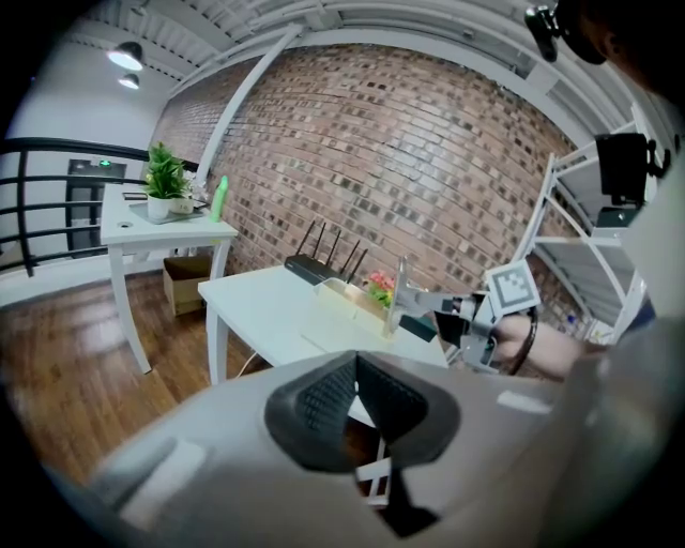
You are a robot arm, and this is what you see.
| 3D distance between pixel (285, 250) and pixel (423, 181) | 83 centimetres. |
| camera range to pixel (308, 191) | 82 centimetres. |
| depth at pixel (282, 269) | 61 centimetres. |
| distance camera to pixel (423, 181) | 66 centimetres. |
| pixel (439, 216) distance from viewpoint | 67 centimetres. |
